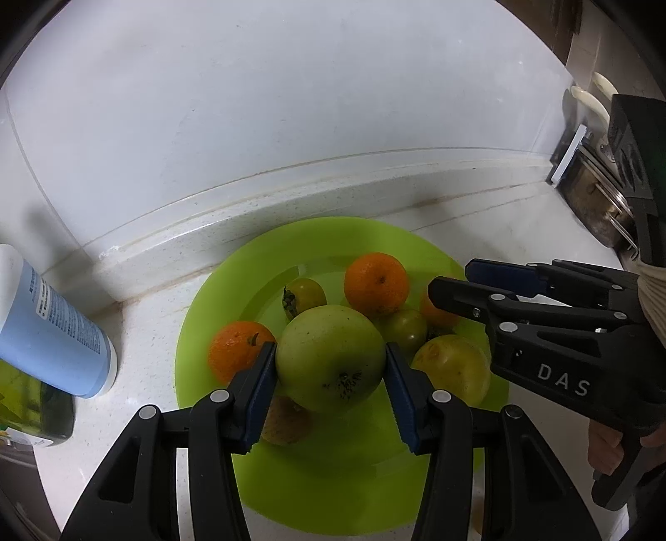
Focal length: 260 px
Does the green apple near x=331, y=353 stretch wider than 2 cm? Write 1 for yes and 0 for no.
1
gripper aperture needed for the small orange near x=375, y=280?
Something like 4.2 cm.
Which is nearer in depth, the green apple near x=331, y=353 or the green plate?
The green apple, by the look of it.
